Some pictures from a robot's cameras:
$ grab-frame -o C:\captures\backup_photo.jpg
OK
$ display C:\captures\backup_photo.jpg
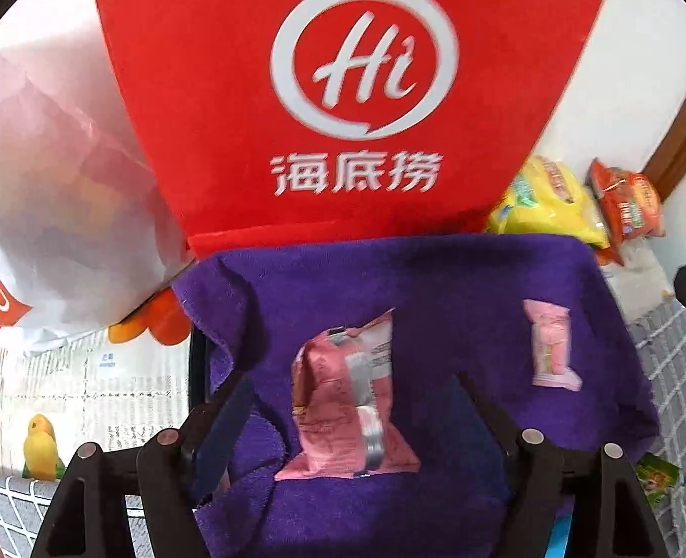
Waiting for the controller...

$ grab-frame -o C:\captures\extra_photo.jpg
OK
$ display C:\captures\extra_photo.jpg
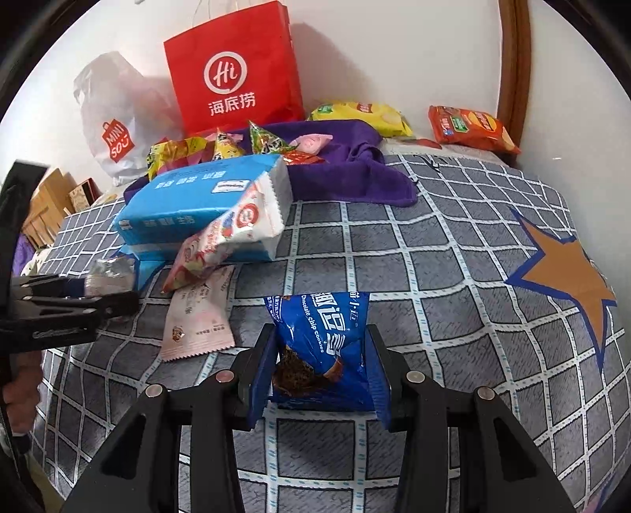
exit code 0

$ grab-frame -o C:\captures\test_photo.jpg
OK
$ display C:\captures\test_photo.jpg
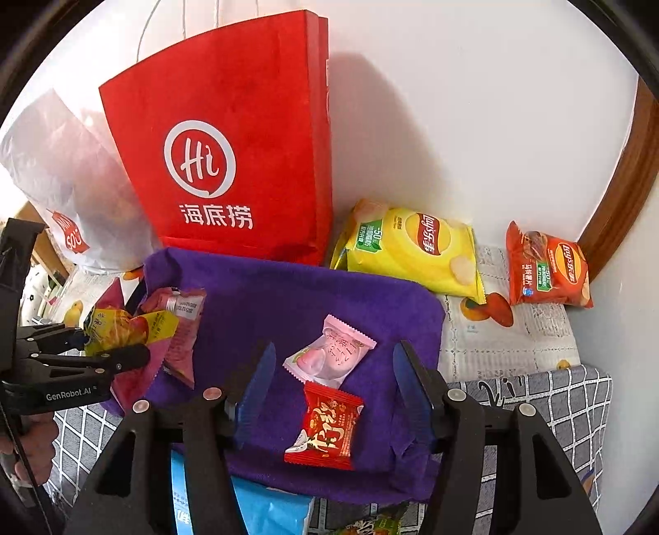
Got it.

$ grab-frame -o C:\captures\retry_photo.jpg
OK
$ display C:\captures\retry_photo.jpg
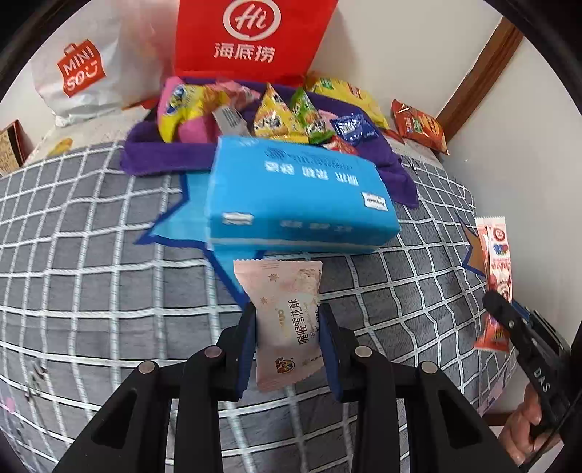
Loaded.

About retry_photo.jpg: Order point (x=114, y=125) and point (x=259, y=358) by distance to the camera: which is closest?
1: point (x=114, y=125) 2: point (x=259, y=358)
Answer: 2: point (x=259, y=358)
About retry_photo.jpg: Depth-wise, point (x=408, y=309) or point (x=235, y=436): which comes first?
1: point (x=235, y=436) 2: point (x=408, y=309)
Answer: 1: point (x=235, y=436)
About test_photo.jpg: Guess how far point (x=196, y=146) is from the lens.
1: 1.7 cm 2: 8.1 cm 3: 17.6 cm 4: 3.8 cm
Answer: 3: 17.6 cm
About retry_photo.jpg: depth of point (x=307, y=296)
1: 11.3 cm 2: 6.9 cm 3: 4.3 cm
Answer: 1: 11.3 cm
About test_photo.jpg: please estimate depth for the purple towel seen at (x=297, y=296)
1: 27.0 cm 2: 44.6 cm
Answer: 1: 27.0 cm
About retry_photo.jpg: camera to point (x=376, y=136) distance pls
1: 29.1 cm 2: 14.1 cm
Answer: 1: 29.1 cm
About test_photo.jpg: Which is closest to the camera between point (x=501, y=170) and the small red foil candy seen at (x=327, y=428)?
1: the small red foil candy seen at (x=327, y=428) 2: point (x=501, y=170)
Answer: 1: the small red foil candy seen at (x=327, y=428)
